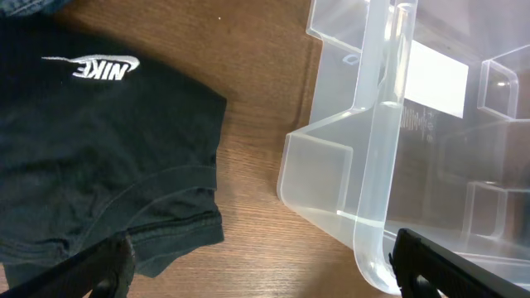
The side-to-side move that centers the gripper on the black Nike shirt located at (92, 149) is 10.7 centimetres left.
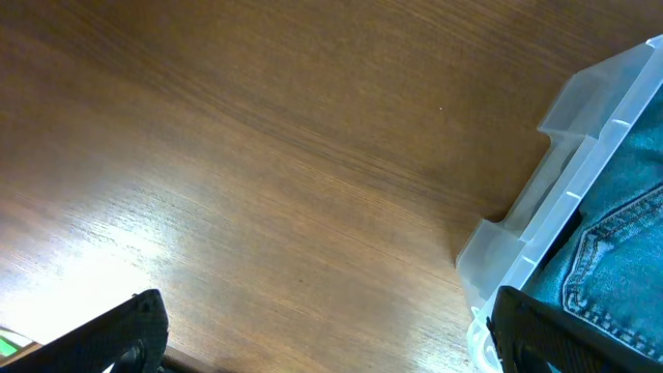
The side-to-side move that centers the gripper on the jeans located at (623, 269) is 20.1 centimetres right.
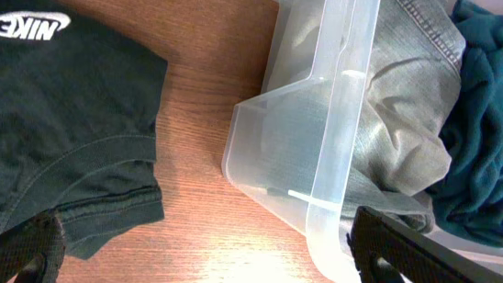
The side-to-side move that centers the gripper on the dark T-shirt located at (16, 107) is 11.1 centimetres left.
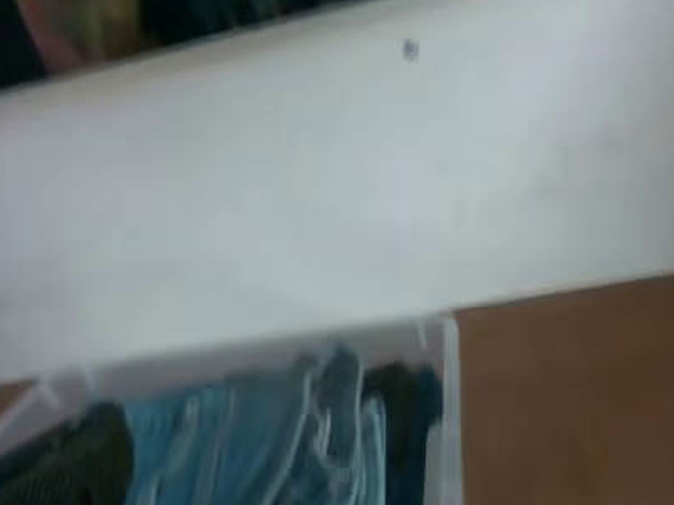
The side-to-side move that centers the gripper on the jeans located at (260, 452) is 8.6 centimetres left.
